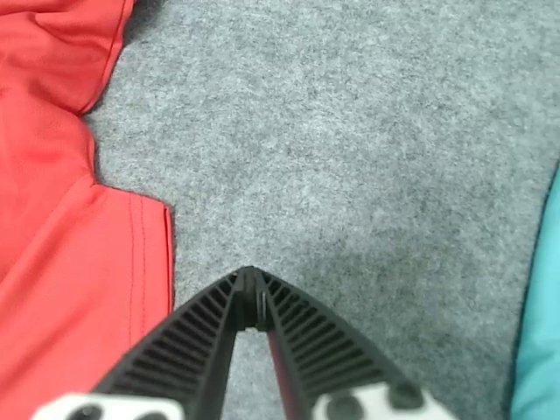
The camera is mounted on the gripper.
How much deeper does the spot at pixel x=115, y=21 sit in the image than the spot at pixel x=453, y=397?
My estimate is 3.8 cm.
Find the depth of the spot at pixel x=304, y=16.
It's roughly 23.7 cm from the lens.
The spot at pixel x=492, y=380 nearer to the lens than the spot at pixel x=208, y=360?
no
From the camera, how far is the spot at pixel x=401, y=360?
17.8 cm.
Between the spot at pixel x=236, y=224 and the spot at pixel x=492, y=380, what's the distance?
Looks like 13.6 cm.
